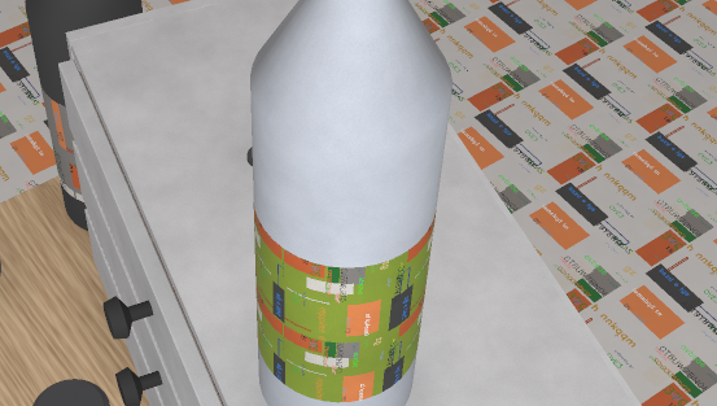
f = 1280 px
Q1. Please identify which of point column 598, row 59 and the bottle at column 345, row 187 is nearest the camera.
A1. The bottle at column 345, row 187.

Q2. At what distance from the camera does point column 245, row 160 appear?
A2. Roughly 835mm.

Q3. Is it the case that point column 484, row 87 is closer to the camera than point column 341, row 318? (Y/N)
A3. N.

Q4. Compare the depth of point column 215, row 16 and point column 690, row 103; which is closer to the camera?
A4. Point column 215, row 16.

